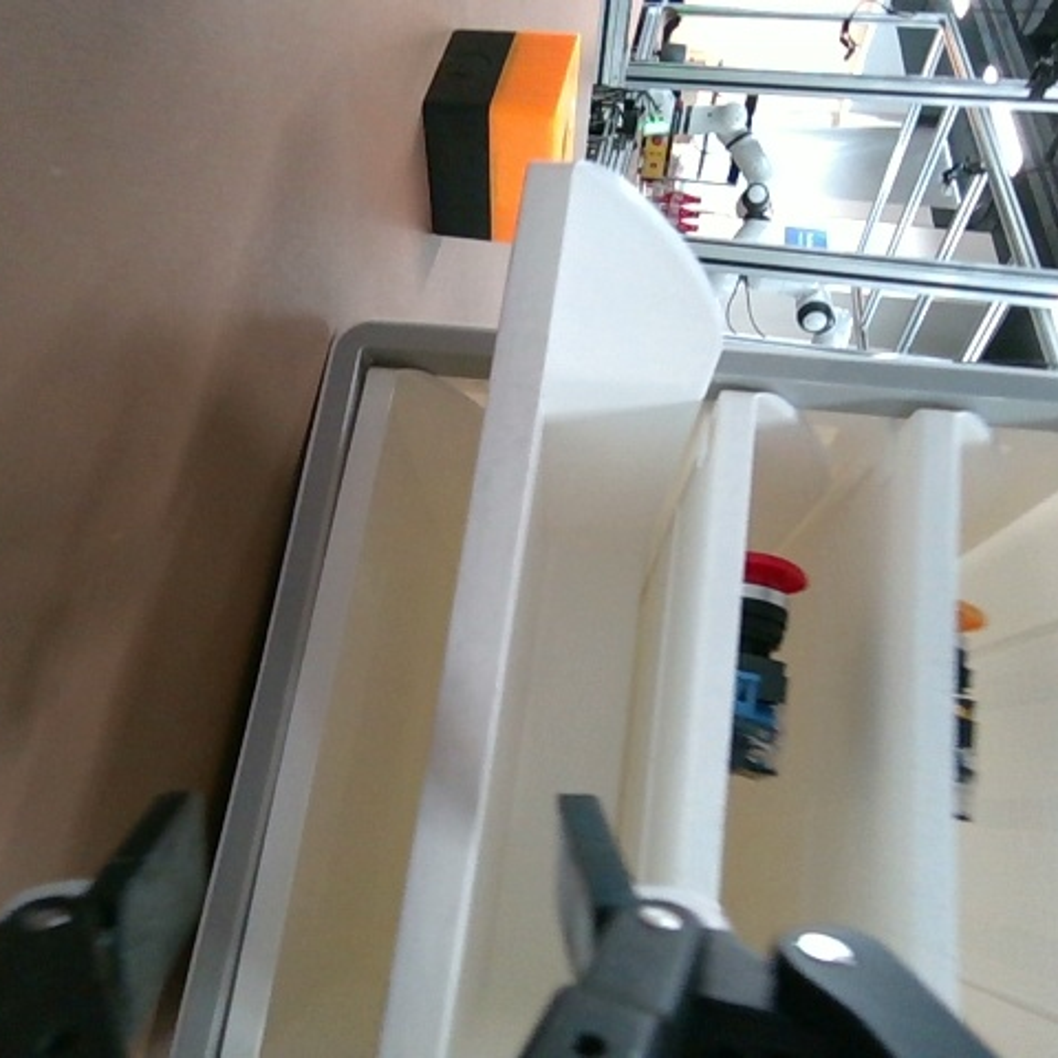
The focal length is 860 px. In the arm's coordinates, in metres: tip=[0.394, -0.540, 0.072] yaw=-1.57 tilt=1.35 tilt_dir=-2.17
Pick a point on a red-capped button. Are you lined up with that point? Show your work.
Red-capped button: pixel (768, 580)
Going straight down, the gripper lands at: (19, 778)
Offset right in the image ≈ 0.167 m
Offset up in the image ≈ -0.054 m (measured parallel to the ground, though from here the point appears above the landing spot)
Image right, in the arm's axes = (cos(yaw), sin(yaw)) = (cos(-1.57), sin(-1.57)) = (0.001, -1.000)
Image up, in the arm's axes = (-sin(yaw), cos(yaw)) = (1.000, 0.001)
Move = offset right × image right + offset up × image up = 0.167 × (0.001, -1.000) + (-0.054) × (1.000, 0.001) = (-0.054, -0.167) m
Goal = tip + move = (0.394, -0.540) + (-0.054, -0.167) = (0.340, -0.707) m
Distance to move = √((-0.054)² + (-0.167)²) = 0.176 m
Lined up (within 0.02 m)? 0.176 ≥ 0.02, so no
